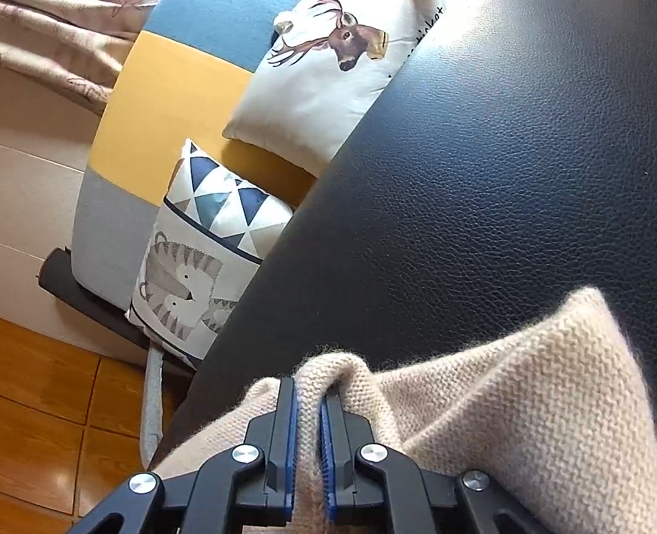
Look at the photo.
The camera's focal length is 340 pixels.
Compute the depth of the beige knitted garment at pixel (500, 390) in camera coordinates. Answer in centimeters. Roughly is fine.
about 7 cm
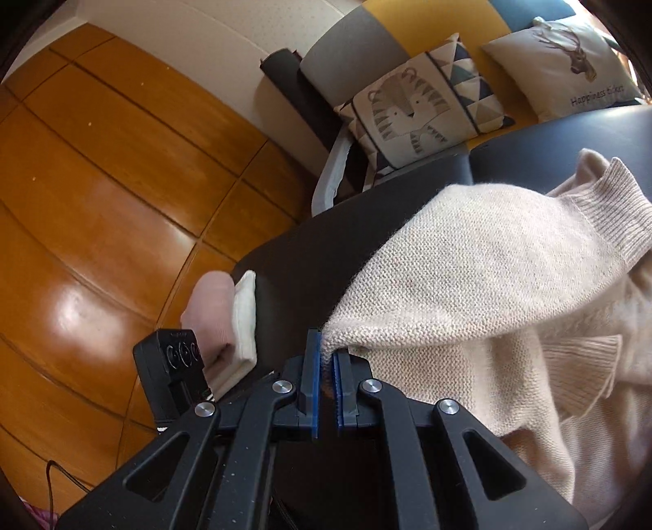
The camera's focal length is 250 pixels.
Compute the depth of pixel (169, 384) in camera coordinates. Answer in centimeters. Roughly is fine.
about 13 cm
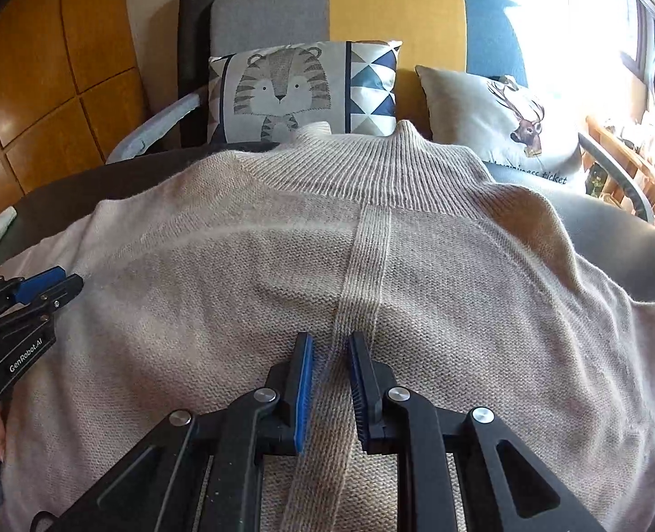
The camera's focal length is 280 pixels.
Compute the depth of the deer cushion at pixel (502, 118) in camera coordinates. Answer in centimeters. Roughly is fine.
about 48 cm
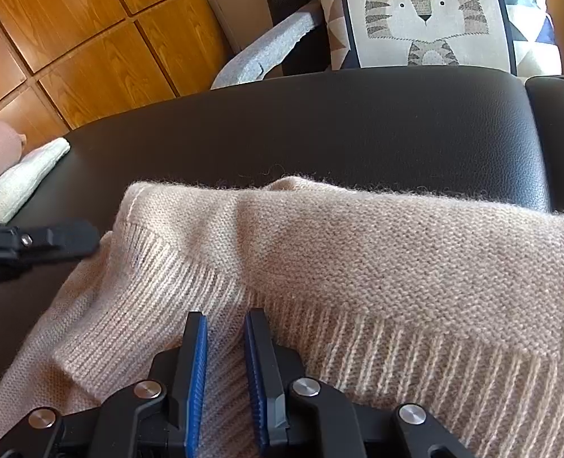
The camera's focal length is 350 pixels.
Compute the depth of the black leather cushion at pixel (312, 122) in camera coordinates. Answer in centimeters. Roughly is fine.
about 27 cm
